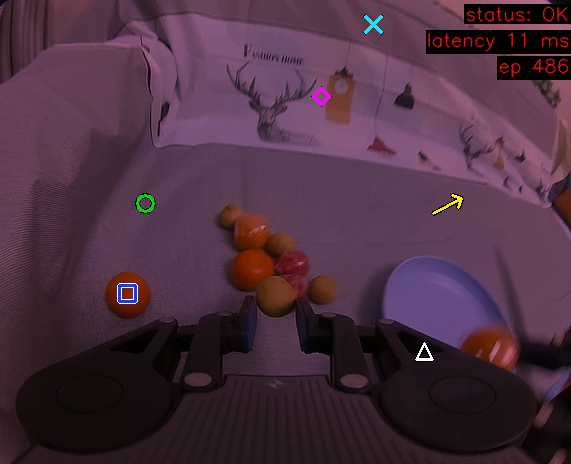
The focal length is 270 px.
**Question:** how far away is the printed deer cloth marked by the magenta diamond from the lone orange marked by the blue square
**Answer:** Roughly 52.3 centimeters.

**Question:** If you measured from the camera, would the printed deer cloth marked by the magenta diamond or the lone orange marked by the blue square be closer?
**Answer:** The lone orange is closer.

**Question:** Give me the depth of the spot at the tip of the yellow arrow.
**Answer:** Its depth is about 48.4 centimeters.

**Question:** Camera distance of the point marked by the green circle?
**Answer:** About 28.6 centimeters from the camera.

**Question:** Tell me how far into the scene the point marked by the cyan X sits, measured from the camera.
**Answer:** 41.7 centimeters.

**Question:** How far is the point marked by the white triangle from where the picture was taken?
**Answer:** Looks like 7.4 centimeters.

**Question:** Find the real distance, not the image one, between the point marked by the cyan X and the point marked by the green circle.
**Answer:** Roughly 58.3 centimeters.

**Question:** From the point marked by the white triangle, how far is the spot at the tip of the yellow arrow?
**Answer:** My estimate is 55.7 centimeters.

